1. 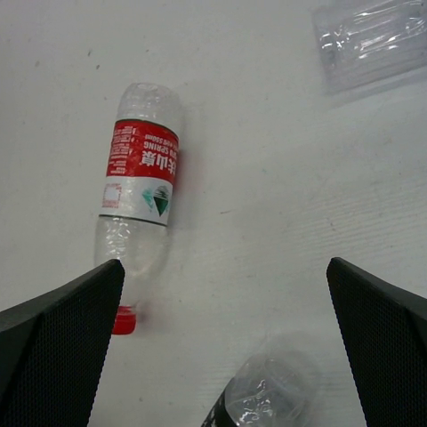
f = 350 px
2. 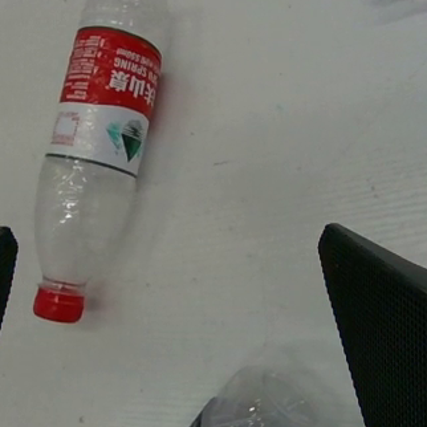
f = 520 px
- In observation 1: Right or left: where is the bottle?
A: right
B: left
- B: left
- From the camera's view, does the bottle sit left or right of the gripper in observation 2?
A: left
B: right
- A: left
